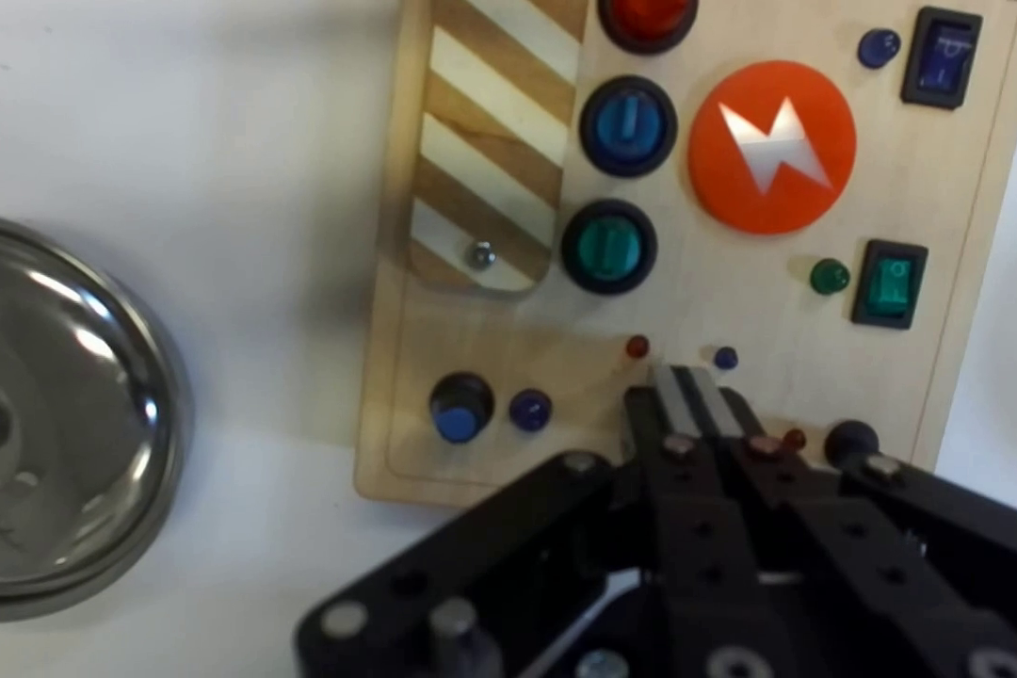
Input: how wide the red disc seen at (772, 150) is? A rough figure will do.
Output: 4 centimeters.
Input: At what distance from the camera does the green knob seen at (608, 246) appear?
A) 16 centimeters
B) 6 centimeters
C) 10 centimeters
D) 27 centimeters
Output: A)
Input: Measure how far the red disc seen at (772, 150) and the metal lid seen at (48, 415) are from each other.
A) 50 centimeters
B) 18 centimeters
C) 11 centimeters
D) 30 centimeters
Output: B)
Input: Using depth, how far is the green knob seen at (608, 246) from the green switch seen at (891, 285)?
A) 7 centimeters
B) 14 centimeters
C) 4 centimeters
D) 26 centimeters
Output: A)
